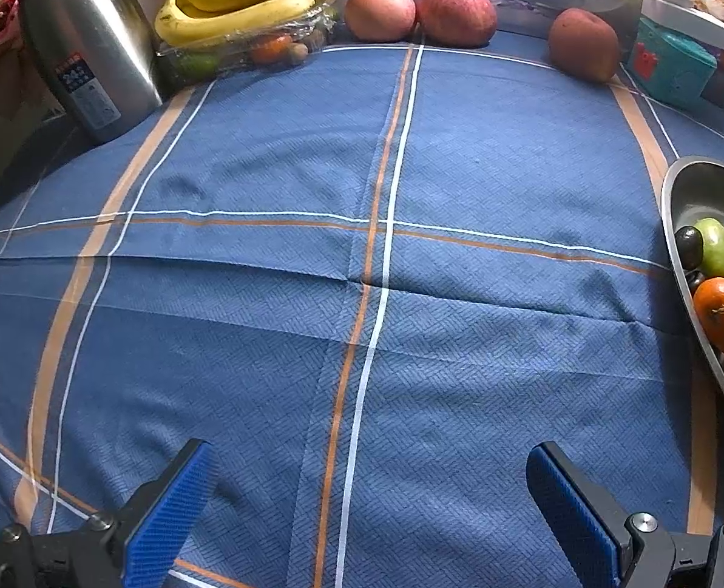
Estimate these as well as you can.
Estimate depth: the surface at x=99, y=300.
0.217 m
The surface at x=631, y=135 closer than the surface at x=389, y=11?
yes
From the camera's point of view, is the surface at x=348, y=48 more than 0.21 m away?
yes
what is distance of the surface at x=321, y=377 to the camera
0.178 m
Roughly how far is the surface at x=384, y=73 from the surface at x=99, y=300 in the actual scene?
0.293 m
